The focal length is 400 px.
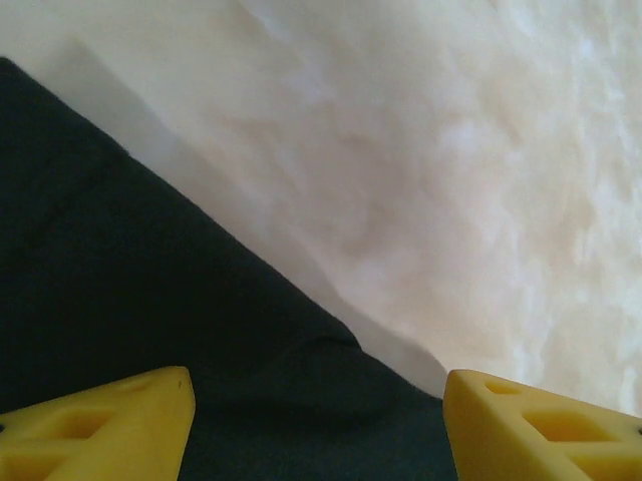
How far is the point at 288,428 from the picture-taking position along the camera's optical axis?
0.107 meters

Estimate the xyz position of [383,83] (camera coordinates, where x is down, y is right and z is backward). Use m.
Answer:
(-0.049, 0.021, -0.120)

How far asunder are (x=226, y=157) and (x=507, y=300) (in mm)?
114

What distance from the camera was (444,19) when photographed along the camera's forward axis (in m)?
0.130

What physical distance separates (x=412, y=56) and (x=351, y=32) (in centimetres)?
2.3

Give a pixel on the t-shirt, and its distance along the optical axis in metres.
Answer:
[150, 301], 0.091 metres

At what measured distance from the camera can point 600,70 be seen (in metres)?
0.169

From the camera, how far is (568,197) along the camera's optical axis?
162 mm

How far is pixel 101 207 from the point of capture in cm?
8.6

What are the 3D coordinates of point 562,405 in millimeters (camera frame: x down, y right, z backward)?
(30, 46, -72)

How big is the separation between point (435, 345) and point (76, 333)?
0.105 metres

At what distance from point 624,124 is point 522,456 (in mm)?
183

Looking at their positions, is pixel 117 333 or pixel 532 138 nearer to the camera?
pixel 117 333

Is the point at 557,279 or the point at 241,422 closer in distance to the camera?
the point at 241,422

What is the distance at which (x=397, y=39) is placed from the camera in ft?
0.401

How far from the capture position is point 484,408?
0.242 ft

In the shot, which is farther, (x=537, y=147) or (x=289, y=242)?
(x=537, y=147)

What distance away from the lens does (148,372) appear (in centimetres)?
8.7
